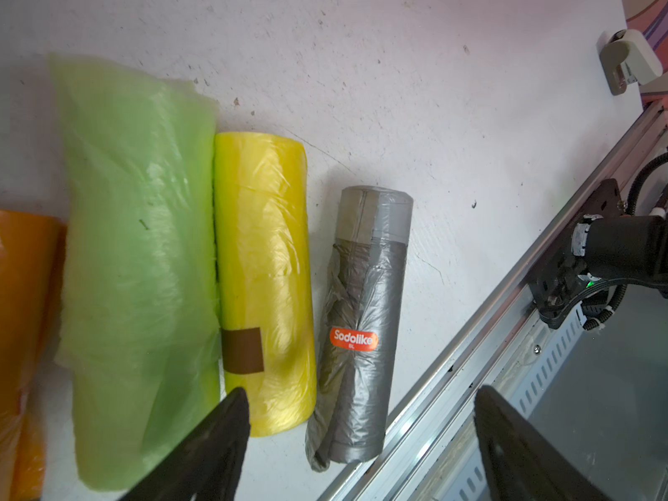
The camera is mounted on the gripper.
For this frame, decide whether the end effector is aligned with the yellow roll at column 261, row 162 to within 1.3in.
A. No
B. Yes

A.

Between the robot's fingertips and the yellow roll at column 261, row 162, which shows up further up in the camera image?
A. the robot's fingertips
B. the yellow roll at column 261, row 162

B.

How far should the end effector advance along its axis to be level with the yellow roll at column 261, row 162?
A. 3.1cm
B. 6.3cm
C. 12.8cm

B.

